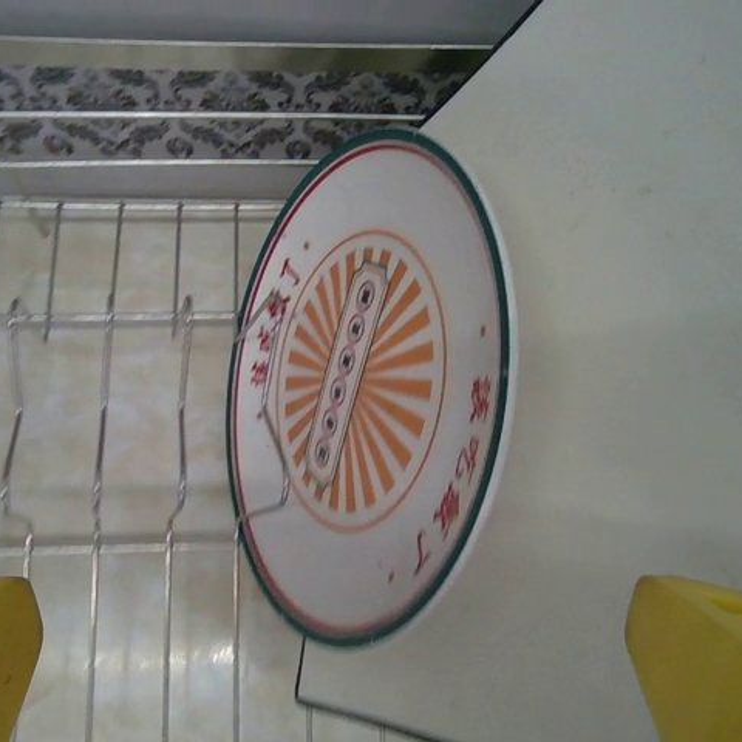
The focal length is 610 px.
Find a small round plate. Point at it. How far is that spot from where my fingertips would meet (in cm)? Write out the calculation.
Where the fingertips would meet: at (335, 607), depth: about 9.3 cm
Small round plate: at (373, 367), depth: about 21.4 cm
Forward = object depth - fingertip depth = 21.4 - 9.3 = 12.1 cm
Right of the fingertips: about 1.4 cm
Down from the fingertips: about -3.9 cm
Distance = sqrt(forward^2 + right^2 + down^2) = sqrt(12.1^2 + 1.4^2 + (-3.9)^2) = 12.8 cm
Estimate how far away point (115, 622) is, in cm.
28.0
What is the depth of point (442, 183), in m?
0.179
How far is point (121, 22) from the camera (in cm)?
23.1
